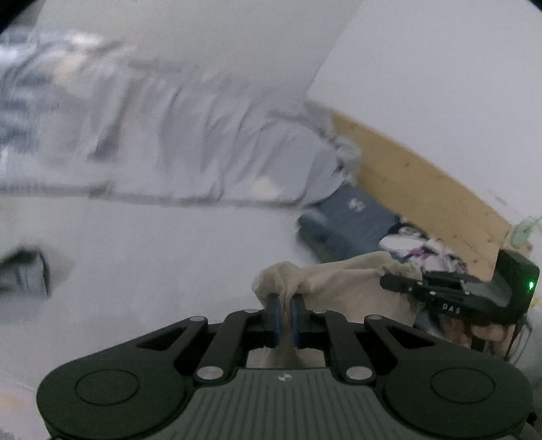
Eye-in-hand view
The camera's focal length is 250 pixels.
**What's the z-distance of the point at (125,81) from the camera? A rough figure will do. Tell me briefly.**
It's 47 centimetres away.

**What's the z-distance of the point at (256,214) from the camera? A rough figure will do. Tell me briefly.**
I'd estimate 60 centimetres.

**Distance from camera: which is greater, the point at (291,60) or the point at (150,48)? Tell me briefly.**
My answer is the point at (291,60).

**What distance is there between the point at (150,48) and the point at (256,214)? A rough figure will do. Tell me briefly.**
The distance is about 88 centimetres.

